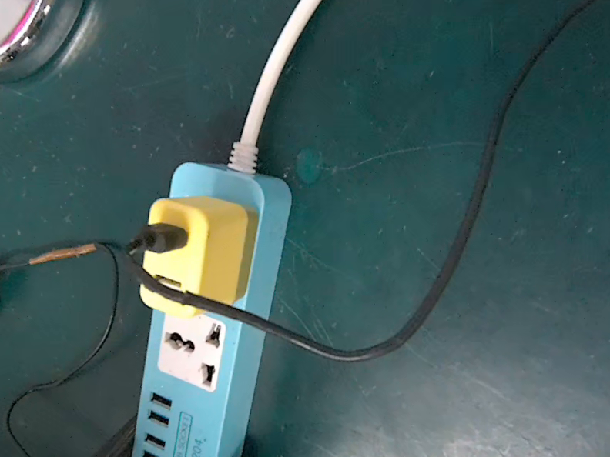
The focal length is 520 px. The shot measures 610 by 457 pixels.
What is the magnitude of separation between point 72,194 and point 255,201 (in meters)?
0.14

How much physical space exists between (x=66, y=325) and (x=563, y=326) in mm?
274

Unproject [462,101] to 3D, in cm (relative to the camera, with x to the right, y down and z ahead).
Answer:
(6.7, -4.9, 23.7)

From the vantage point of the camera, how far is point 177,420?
0.807ft

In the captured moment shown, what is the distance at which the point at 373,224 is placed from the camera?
0.819 feet

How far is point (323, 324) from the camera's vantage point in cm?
25.8

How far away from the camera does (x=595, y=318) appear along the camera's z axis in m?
0.22

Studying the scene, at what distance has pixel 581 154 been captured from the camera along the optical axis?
0.731 feet

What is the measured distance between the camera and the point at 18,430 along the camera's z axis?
329mm

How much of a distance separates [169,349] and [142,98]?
131 millimetres

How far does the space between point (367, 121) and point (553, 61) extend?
76 millimetres

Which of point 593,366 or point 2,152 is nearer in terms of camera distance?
point 593,366

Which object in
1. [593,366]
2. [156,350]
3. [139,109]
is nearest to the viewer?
[593,366]

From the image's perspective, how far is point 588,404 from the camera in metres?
0.22

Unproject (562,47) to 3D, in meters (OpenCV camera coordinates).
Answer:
(0.102, -0.065, 0.225)

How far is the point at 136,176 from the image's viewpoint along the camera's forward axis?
0.960 ft

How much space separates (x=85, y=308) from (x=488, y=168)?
236 mm

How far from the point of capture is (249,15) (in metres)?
0.27

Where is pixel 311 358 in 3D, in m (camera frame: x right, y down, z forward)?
(0.003, 0.063, 0.260)

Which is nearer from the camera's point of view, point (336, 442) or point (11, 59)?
point (336, 442)

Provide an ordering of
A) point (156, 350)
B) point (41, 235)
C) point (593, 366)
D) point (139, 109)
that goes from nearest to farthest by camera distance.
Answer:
1. point (593, 366)
2. point (156, 350)
3. point (139, 109)
4. point (41, 235)

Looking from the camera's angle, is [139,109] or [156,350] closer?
[156,350]

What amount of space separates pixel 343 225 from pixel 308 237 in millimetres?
18
